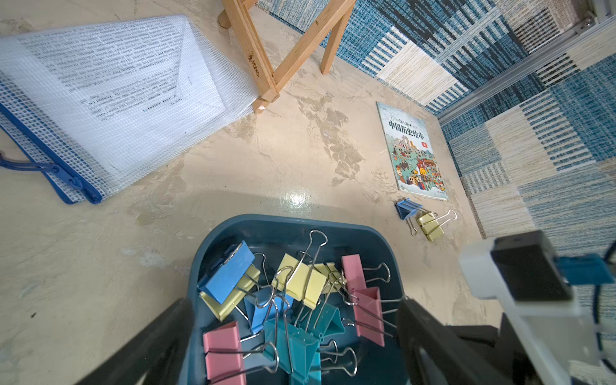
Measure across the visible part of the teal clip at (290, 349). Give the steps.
Physical size ≈ 5.0 cm
Opposite edges: (264, 334), (312, 362)
Apparent size = √((312 - 264)² + (362 - 334)²) = 56 px
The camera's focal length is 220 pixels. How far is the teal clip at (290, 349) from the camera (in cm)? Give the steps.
Depth = focal length × physical size / apparent size = 220 × 5.0 / 56 = 19.6 cm
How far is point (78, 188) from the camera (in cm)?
18.0
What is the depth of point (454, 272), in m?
0.46
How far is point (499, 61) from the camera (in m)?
0.62
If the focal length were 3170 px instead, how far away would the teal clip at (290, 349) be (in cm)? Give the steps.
Depth = focal length × physical size / apparent size = 3170 × 5.0 / 56 = 283.0 cm
